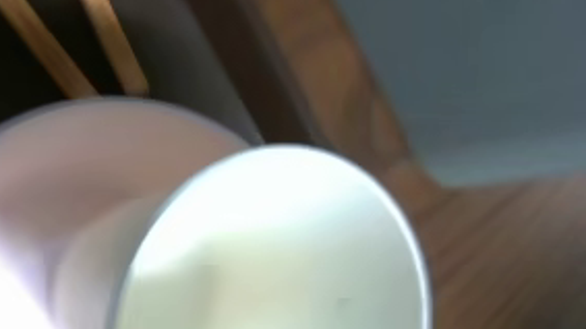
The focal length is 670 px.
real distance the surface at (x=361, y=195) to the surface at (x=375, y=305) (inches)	1
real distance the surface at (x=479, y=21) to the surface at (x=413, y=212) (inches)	3
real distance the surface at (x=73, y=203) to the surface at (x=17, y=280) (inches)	1
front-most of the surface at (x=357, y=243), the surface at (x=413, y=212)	surface at (x=357, y=243)
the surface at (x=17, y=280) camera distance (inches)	7
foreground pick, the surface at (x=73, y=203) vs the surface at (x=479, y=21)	surface at (x=73, y=203)
